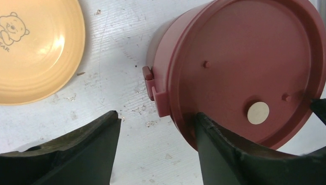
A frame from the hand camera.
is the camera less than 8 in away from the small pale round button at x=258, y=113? yes
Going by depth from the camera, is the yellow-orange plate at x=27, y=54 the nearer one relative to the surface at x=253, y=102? no
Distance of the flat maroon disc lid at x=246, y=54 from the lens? 5.8 in
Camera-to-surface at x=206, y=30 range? 5.2 in
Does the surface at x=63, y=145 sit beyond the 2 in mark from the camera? yes
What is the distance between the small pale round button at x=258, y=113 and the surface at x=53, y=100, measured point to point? 11.0 in
